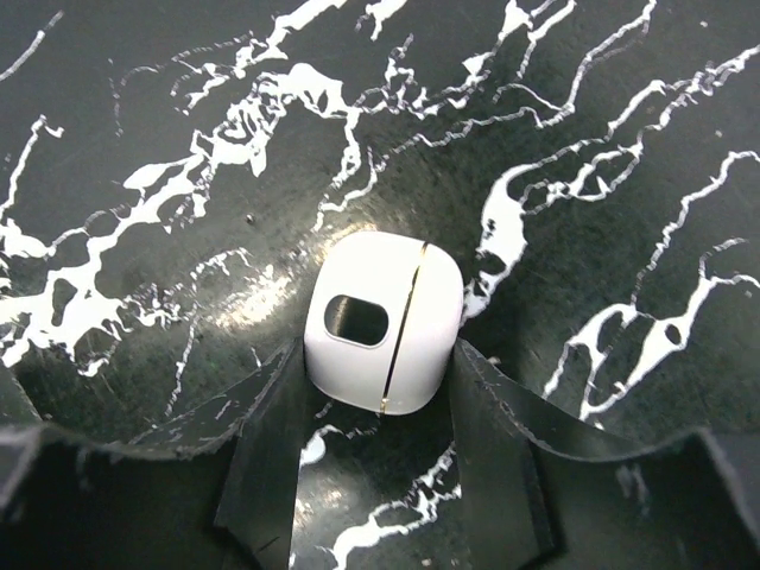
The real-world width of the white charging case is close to 4 centimetres.
